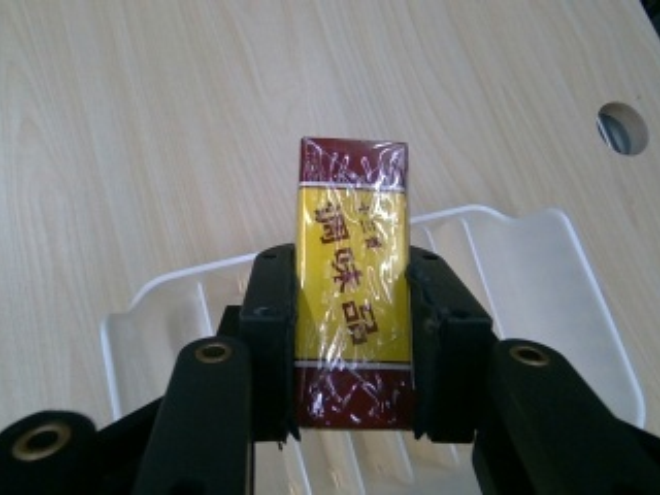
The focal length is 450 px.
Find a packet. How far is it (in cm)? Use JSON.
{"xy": [353, 380], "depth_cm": 8.8}
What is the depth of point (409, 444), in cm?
27.9
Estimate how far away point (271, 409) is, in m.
0.079
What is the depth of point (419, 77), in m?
0.353
